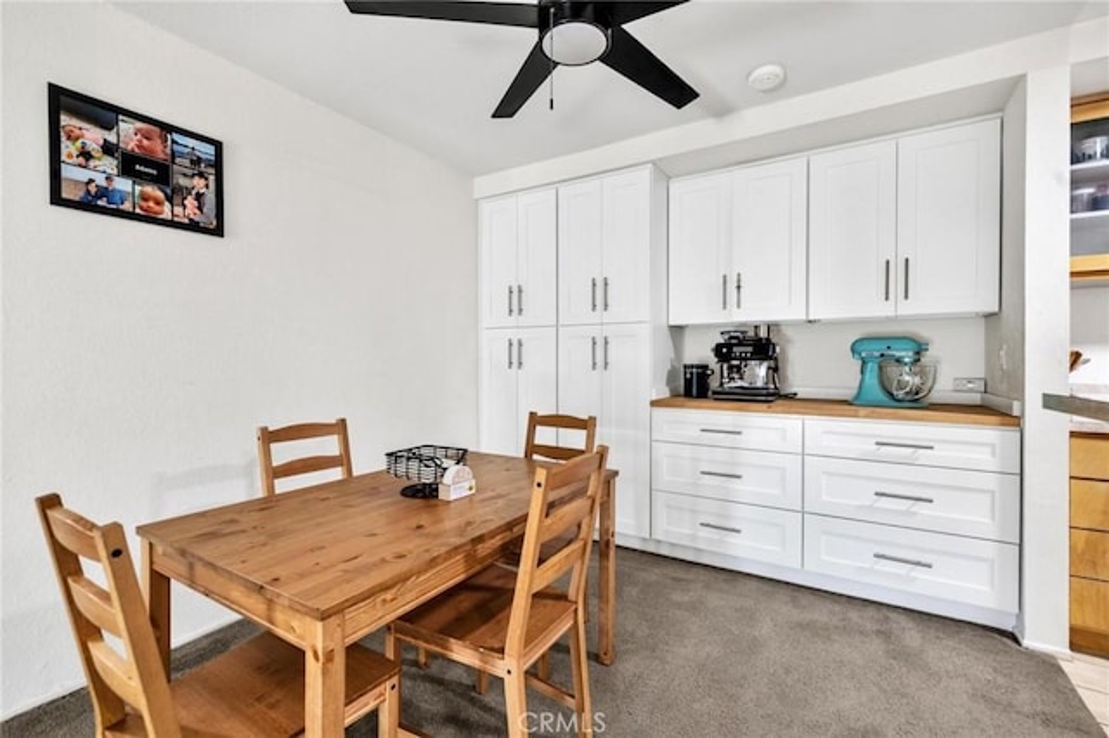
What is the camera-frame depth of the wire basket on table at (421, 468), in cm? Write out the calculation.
Edges: (385, 462), (465, 462)
Real size across the line of sight ≈ 28.7 cm
Apparent size = 465 - 385 = 80 px
Focal length ≈ 500 px
Depth = focal length * real size / apparent size = 500 * 28.7 / 80 = 179.4 cm
